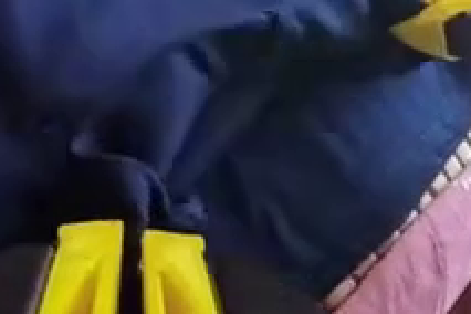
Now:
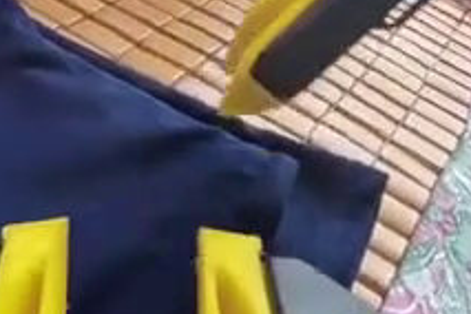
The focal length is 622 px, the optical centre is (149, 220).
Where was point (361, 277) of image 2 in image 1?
[469, 141]
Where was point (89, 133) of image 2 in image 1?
out of view
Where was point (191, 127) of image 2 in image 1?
out of view
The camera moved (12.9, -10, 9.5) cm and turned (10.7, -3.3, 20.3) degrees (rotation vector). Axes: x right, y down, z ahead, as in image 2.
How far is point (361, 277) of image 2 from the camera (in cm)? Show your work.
In image 1: (469, 141)
Lens distortion: too large to triangulate
Estimated depth: about 34.9 cm
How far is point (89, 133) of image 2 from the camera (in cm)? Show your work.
In image 1: out of view, so can't triangulate
Estimated depth: about 36.0 cm
